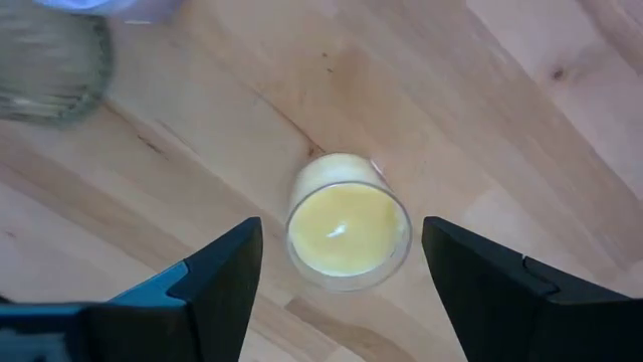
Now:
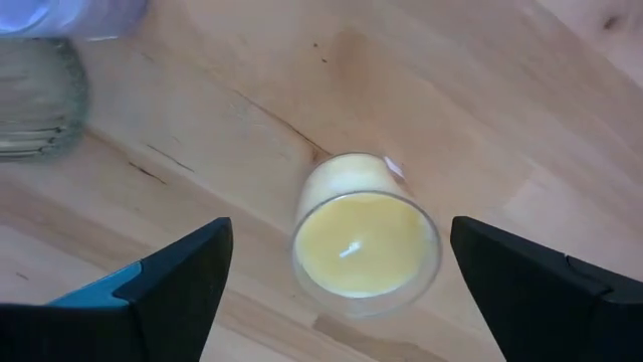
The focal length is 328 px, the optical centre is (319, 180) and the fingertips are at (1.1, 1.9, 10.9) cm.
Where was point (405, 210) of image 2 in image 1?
[386, 203]
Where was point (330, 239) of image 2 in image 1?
[319, 221]
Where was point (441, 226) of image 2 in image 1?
[412, 221]
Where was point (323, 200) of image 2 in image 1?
[319, 186]
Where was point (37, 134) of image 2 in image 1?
[58, 99]
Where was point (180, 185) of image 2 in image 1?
[181, 162]
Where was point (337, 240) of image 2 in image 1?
[324, 223]
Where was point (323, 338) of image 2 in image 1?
[293, 319]
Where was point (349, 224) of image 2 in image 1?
[337, 210]
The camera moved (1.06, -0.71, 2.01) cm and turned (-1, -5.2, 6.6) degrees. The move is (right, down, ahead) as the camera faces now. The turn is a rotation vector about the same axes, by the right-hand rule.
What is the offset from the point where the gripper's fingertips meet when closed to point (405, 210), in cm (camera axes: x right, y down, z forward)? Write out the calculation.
Same point in image 1: (386, 203)
Lens distortion: small
Without the rotation = (386, 203) rotated by (1, 5.2, -6.6) degrees = (419, 188)
Parallax in y = 188 - 210 = -22 px
Pixels from centre = 188 - 180 = 8 px
Depth = (focal length * move down - pixels from centre * move ahead) / parallax = (328 * (-0.71) - 8 * 2.01) / (-22) = (-232.88 - 16.08) / (-22) = -248.96 / (-22) = 11.3 cm
Right of the camera = (x - centre x) * depth / focal length = (405 - 319) * 11.3 / 328 = 3.0 cm
Down from the camera = (y - centre y) * depth / focal length = (210 - 180) * 11.3 / 328 = 1.0 cm
Offset = (right, down, depth) - fingertips = (3.0, 1.0, 11.3) - (1.1, 1.9, 10.9) = (1.9, -0.9, 0.4) cm
Would closing now pinch that exact spot? maybe
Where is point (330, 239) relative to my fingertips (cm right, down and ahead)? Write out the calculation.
Same point in image 1: (319, 221)
Lens distortion: small
Without the rotation = (319, 221) rotated by (1, 5.2, -6.6) degrees = (353, 213)
Parallax in y = 213 - 239 = -26 px
Pixels from centre = 213 - 180 = 33 px
Depth = (focal length * move down - pixels from centre * move ahead) / parallax = (328 * (-0.71) - 33 * 2.01) / (-26) = (-232.88 - 66.33) / (-26) = -299.21 / (-26) = 11.5 cm
Right of the camera = (x - centre x) * depth / focal length = (330 - 319) * 11.5 / 328 = 0.4 cm
Down from the camera = (y - centre y) * depth / focal length = (239 - 180) * 11.5 / 328 = 2.1 cm
Offset = (right, down, depth) - fingertips = (0.4, 2.1, 11.5) - (1.1, 1.9, 10.9) = (-0.7, 0.2, 0.6) cm
Would closing now pinch that exact spot? yes
